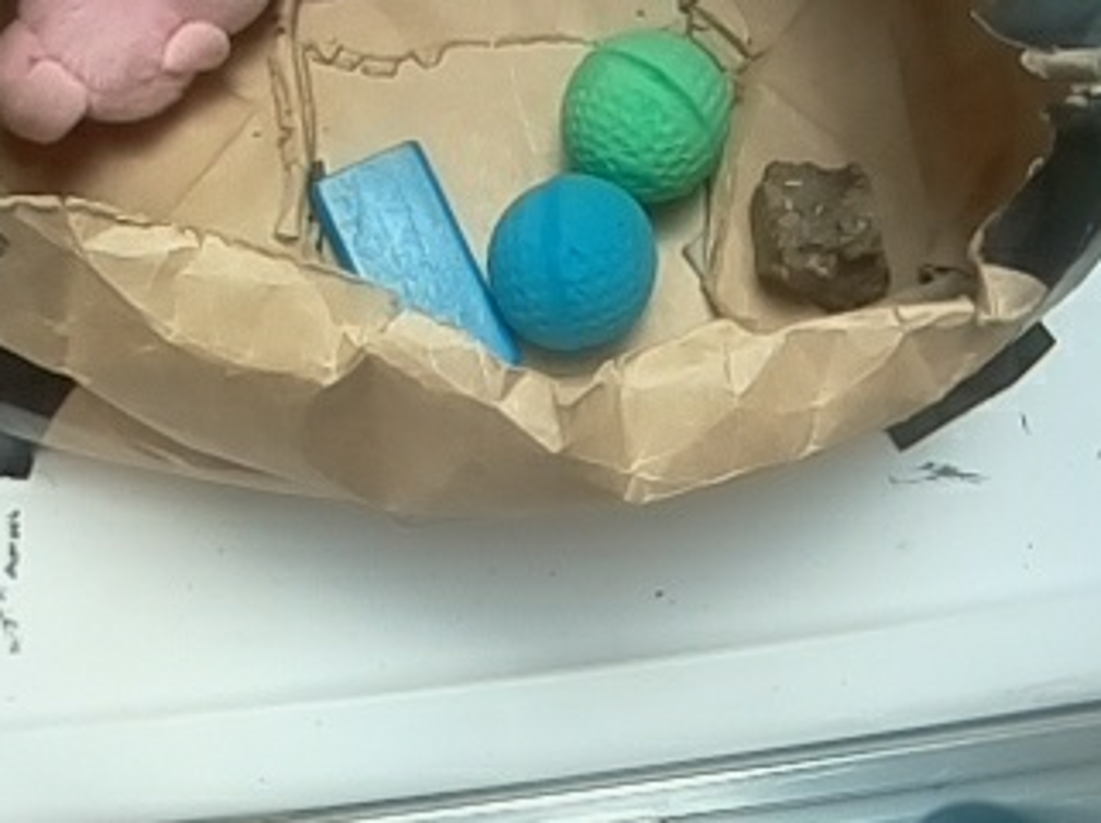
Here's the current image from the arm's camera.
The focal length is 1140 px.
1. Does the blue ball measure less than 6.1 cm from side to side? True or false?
True
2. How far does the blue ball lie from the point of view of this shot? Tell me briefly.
Around 26.8 cm.
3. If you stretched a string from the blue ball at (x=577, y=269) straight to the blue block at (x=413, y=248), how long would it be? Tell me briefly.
Best guess: 4.2 cm.
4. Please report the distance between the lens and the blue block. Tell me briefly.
Close to 28.2 cm.
